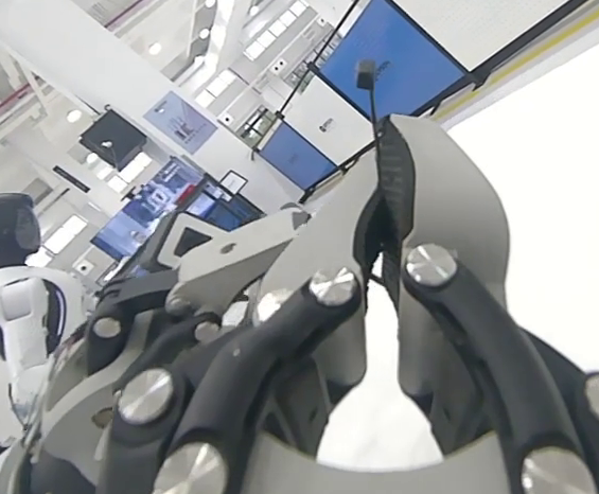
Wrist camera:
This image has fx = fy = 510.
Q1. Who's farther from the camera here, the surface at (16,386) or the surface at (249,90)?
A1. the surface at (249,90)

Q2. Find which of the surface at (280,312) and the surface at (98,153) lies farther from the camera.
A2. the surface at (98,153)

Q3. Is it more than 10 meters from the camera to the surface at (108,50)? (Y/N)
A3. N

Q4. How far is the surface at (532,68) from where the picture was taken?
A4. 2.34 meters

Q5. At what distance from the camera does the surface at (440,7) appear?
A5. 2.69 meters

